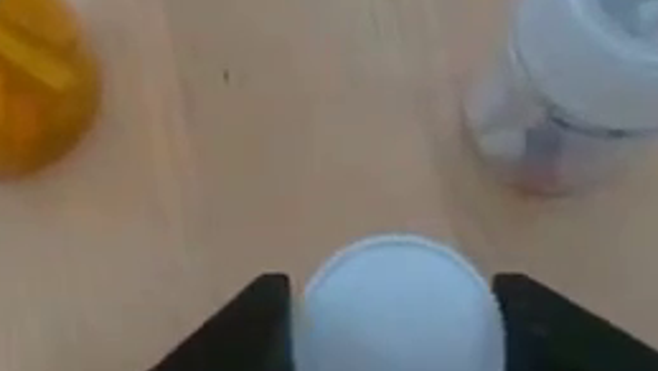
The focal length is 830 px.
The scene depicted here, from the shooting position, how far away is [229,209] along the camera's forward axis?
6.43 inches

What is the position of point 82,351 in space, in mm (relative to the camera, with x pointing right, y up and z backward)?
(-47, -32, -157)

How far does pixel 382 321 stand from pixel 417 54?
86 millimetres

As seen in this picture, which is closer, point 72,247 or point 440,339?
point 440,339

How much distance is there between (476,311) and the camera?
0.321 ft

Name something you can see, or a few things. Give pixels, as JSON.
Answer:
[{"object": "clear bottle", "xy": [626, 29]}]

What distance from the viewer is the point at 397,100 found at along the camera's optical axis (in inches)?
6.64

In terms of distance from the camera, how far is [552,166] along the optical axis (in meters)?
0.153

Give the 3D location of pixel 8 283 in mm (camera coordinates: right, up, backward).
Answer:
(-62, -19, -160)

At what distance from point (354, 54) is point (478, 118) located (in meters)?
0.029

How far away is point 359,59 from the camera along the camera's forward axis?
0.560 feet

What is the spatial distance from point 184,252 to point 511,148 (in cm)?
6.6

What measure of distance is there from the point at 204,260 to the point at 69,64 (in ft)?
0.147

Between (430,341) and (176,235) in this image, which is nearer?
(430,341)

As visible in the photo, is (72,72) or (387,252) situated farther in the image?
(72,72)

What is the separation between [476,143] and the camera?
0.541 feet

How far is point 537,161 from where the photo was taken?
0.506 feet

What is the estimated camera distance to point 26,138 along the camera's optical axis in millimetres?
152
